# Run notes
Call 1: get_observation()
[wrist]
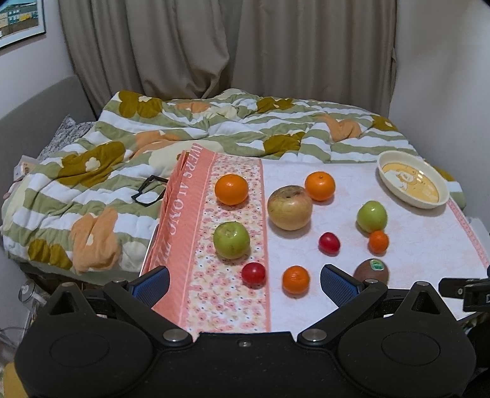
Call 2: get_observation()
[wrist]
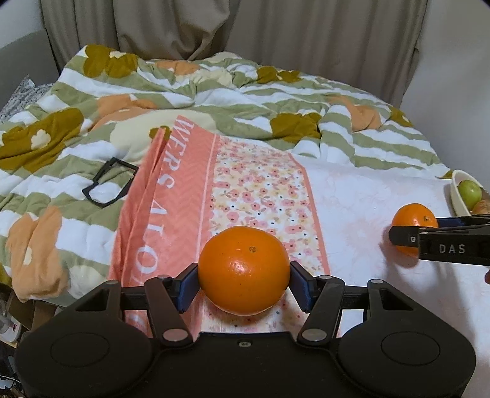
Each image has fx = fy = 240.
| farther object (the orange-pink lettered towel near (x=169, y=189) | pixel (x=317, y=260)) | The orange-pink lettered towel near (x=169, y=189) |
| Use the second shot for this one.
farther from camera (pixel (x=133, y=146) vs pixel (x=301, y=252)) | Pixel (x=133, y=146) |
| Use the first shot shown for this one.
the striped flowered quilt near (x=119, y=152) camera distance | 90.1 cm |
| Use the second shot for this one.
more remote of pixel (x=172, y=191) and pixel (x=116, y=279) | Pixel (x=172, y=191) |
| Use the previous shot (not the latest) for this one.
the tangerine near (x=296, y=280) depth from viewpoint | 28.0 cm |
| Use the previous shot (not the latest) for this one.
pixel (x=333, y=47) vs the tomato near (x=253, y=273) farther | Pixel (x=333, y=47) |
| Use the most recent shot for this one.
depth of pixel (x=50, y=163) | 50.3 cm |
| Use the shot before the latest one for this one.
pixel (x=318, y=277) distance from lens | 31.0 cm |
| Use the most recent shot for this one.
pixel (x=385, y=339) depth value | 5.0 cm |
